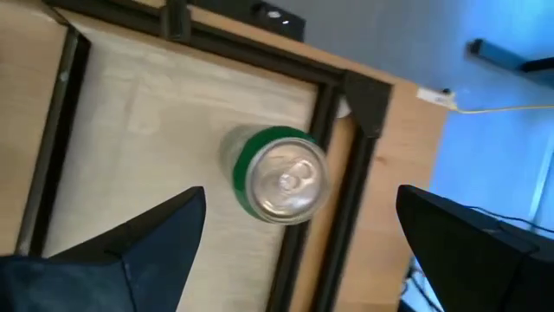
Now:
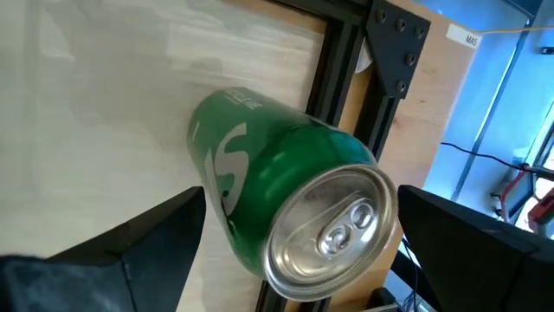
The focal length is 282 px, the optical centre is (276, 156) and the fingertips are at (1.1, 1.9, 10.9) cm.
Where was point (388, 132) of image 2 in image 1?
[372, 165]
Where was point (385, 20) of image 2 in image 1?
[357, 83]
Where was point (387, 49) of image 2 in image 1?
[361, 102]
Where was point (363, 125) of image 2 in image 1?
[351, 163]
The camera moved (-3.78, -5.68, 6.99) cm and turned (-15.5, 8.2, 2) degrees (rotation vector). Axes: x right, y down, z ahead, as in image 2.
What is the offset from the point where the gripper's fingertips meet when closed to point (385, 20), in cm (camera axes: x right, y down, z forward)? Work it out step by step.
Match in image 1: (357, 83)
Lens distortion: small
Without the rotation = (357, 83) rotated by (15.5, -8.2, -2) degrees = (317, -5)
Disparity in x = 317 - 385 = -68 px
Pixels from centre = 317 - 276 = 41 px
Depth = (focal length × move right - pixels from centre × move ahead) / disparity = (282 × (-3.78) - 41 × 6.99) / (-68) = (-1065.96 - 286.59) / (-68) = -1352.55 / (-68) = 19.9 cm
Right of the camera ≈ 7.8 cm
Down from the camera ≈ -9.8 cm
From the fingertips = (right, down, depth) - fingertips = (7.8, -9.8, 19.9) - (1.1, 1.9, 10.9) = (6.7, -11.7, 9.0) cm
Between the fingers? no
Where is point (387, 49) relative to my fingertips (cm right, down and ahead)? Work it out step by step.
Match in image 1: (361, 102)
Lens distortion: small
Without the rotation = (361, 102) rotated by (15.5, -8.2, -2) degrees = (321, 17)
Disparity in x = 321 - 387 = -66 px
Pixels from centre = 321 - 276 = 45 px
Depth = (focal length × move right - pixels from centre × move ahead) / disparity = (282 × (-3.78) - 45 × 6.99) / (-66) = (-1065.96 - 314.55) / (-66) = -1380.51 / (-66) = 20.9 cm
Right of the camera = (x - centre x) × depth / focal length = (387 - 276) × 20.9 / 282 = 8.2 cm
Down from the camera = (y - centre y) × depth / focal length = (49 - 156) × 20.9 / 282 = -7.9 cm
From the fingertips = (right, down, depth) - fingertips = (8.2, -7.9, 20.9) - (1.1, 1.9, 10.9) = (7.1, -9.8, 10.0) cm
Between the fingers? no
